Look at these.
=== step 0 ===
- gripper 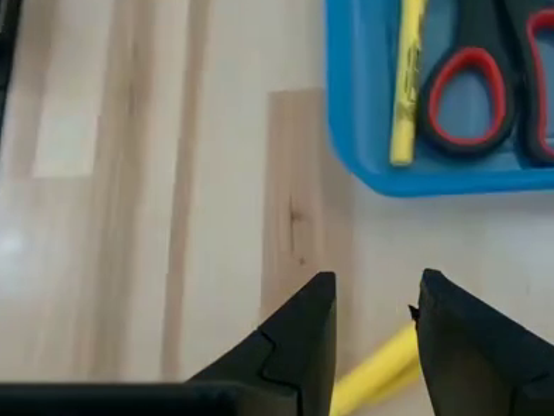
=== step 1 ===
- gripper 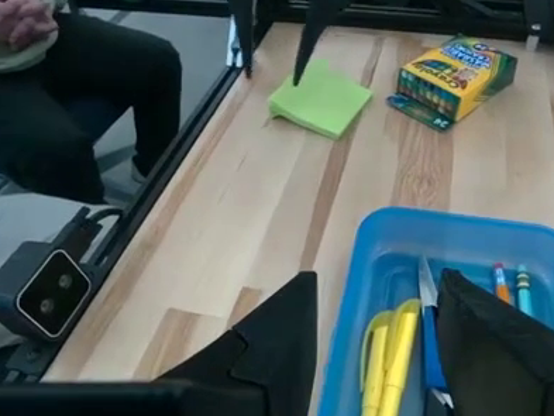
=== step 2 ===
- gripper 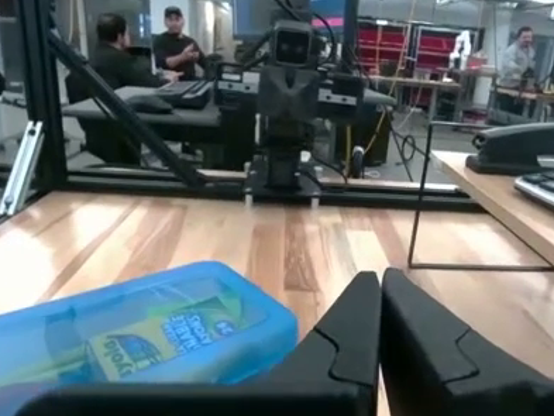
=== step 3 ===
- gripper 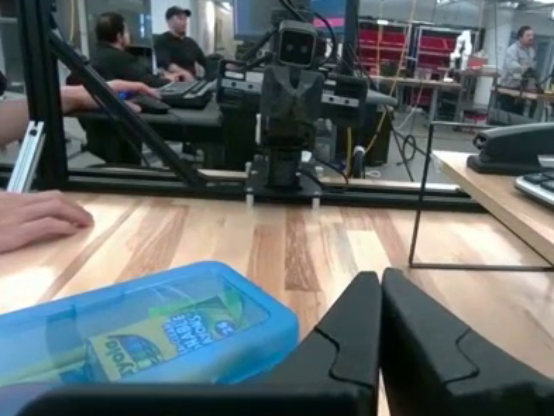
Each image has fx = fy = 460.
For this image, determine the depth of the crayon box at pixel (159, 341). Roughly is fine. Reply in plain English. The camera sees the crayon box at pixel (159, 341) at a depth of 317 mm.
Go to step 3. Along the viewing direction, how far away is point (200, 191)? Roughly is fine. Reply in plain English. The distance between the lens and point (200, 191) is 767 mm.
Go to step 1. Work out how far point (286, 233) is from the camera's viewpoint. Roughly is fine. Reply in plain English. Looking through the camera, point (286, 233) is about 349 mm away.
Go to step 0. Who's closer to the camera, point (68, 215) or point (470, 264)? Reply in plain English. The nearer to the camera, of point (68, 215) and point (470, 264), is point (470, 264).
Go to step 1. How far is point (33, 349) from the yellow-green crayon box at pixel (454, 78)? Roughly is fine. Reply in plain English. The 3D distance between point (33, 349) and the yellow-green crayon box at pixel (454, 78) comes to 391 mm.
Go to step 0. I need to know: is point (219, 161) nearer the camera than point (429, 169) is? no
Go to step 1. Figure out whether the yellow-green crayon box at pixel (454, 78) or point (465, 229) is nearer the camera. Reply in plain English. Comparing how far point (465, 229) and the yellow-green crayon box at pixel (454, 78) are from the camera, the nearer is point (465, 229).
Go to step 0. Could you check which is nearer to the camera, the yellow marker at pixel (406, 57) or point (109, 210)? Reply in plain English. Measured from the camera, the closer of the yellow marker at pixel (406, 57) and point (109, 210) is the yellow marker at pixel (406, 57).
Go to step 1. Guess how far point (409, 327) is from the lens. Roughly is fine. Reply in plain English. Point (409, 327) appears at a camera distance of 269 mm.
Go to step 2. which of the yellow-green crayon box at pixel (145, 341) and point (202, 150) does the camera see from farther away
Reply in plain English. Of the yellow-green crayon box at pixel (145, 341) and point (202, 150), the one with the larger depth is point (202, 150).
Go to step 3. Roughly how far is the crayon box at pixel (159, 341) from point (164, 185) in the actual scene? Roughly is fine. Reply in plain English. The real-world distance between the crayon box at pixel (159, 341) and point (164, 185) is approximately 483 mm.
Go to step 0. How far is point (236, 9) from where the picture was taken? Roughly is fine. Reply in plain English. Measured from the camera, point (236, 9) is 230 mm away.
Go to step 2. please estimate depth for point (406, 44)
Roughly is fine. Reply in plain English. The z-distance from the camera to point (406, 44) is 4609 mm.
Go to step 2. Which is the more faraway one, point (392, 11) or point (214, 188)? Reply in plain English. Between point (392, 11) and point (214, 188), the one lying at greater depth is point (392, 11).
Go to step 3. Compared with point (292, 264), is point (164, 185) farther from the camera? yes
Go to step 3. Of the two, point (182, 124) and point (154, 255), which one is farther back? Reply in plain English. Comparing how far point (182, 124) and point (154, 255) are from the camera, the farther is point (182, 124).
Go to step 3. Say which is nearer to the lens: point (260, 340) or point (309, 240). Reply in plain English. In the comparison between point (260, 340) and point (309, 240), the closer to the camera is point (260, 340).
